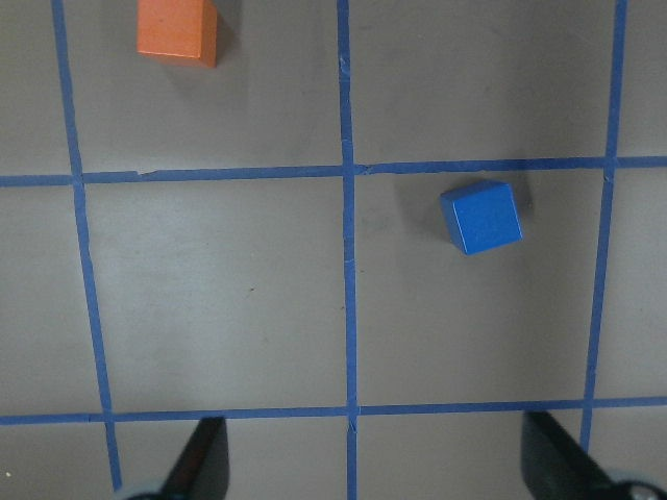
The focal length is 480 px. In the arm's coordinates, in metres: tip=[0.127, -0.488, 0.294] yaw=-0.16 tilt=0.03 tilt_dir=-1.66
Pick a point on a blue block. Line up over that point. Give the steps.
Blue block: at (480, 210)
Spot straight below the gripper: (348, 267)
Offset right in the image ≈ 0.108 m
Offset up in the image ≈ 0.054 m
Image right, in the arm's axes = (cos(yaw), sin(yaw)) = (cos(-0.16), sin(-0.16)) = (0.987, -0.159)
Image up, in the arm's axes = (-sin(yaw), cos(yaw)) = (0.159, 0.987)
Move = offset right · image right + offset up · image up = 0.108 · (0.987, -0.159) + 0.054 · (0.159, 0.987) = (0.115, 0.036) m
Target = tip + move = (0.127, -0.488) + (0.115, 0.036) = (0.242, -0.452) m
Distance to move = √(0.115² + 0.036²) = 0.121 m
Lined up before moving (within 0.02 m)? 0.121 ≥ 0.02, so no
